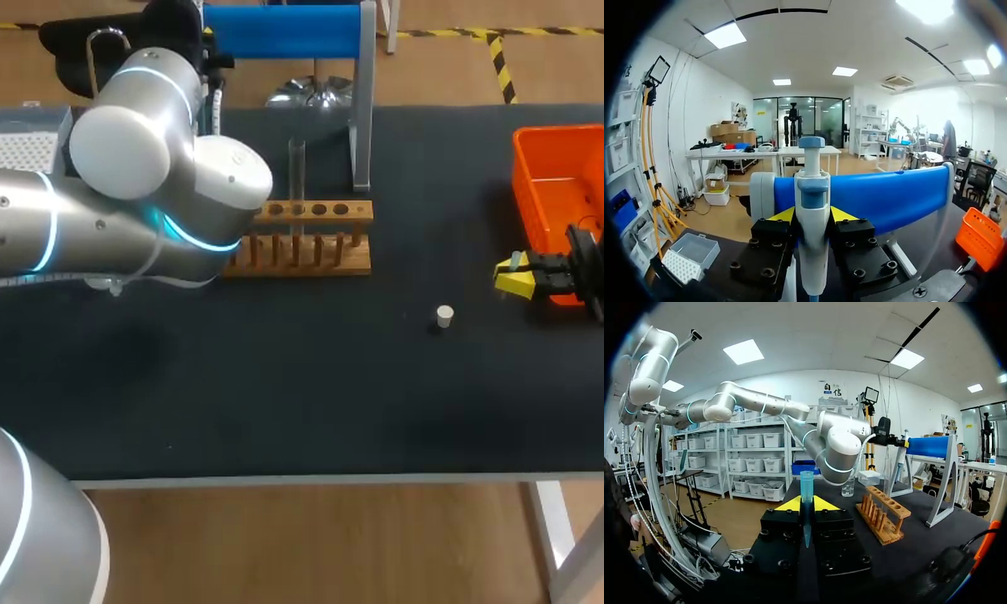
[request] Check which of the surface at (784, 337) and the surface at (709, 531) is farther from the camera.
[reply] The surface at (784, 337).
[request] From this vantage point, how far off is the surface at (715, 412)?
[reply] 0.45 metres.
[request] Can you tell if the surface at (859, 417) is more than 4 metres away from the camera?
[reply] No.
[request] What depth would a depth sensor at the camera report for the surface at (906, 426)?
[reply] 2.50 metres.
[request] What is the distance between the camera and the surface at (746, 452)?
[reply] 2.54 metres.
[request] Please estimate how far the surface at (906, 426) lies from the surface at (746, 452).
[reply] 3.69 metres.
